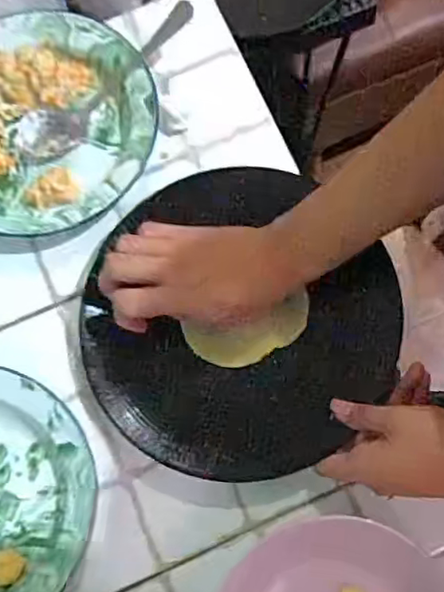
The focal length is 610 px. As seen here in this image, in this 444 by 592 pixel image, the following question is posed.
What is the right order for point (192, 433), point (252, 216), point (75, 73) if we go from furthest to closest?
point (75, 73)
point (252, 216)
point (192, 433)

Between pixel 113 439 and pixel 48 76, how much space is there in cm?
33.9

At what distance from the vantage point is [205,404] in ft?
1.67

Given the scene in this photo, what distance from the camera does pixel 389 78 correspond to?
1.15 meters

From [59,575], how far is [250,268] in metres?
0.28

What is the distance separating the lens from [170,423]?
503mm

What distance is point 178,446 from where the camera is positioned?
1.622 feet

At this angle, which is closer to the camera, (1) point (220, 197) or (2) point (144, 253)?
(2) point (144, 253)

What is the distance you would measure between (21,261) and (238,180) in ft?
0.69

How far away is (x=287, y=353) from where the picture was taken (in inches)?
20.31

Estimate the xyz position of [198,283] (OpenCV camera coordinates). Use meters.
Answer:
(-0.016, -0.008, 0.491)

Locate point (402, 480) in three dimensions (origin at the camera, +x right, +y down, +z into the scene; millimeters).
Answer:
(134, 138, 427)

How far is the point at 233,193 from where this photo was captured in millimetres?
555

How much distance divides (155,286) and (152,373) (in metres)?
0.08

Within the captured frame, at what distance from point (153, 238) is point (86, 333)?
9.8 centimetres

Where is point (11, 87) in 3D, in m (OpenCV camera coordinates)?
(-0.187, -0.187, 0.615)

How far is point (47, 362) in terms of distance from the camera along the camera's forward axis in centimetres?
55.3

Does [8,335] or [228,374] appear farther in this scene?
[8,335]

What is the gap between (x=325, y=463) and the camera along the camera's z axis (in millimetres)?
466

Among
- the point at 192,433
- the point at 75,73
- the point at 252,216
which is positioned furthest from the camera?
the point at 75,73

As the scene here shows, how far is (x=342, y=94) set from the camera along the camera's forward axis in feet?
3.81

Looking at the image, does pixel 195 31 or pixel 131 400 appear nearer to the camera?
pixel 131 400

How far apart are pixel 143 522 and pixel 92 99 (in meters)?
0.39
